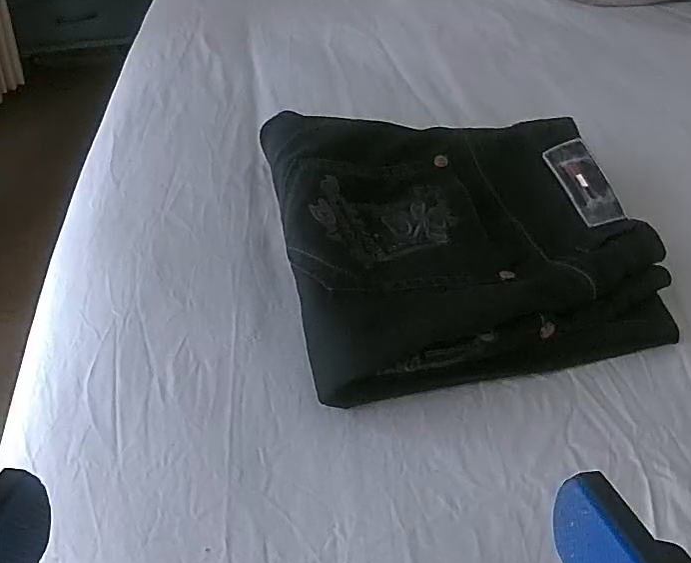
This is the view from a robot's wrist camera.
### Looking at this photo, what's the depth of pixel [270, 46]?
(a) 931 mm
(b) 591 mm
b

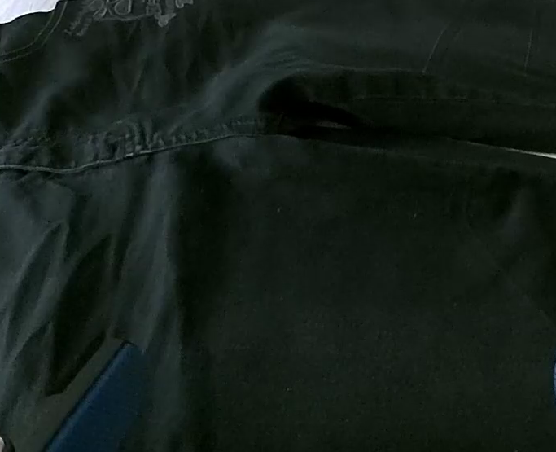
### Looking at this photo, what's the depth of pixel [418, 379]?
(a) 118 mm
(b) 189 mm
(c) 485 mm
(d) 303 mm
b

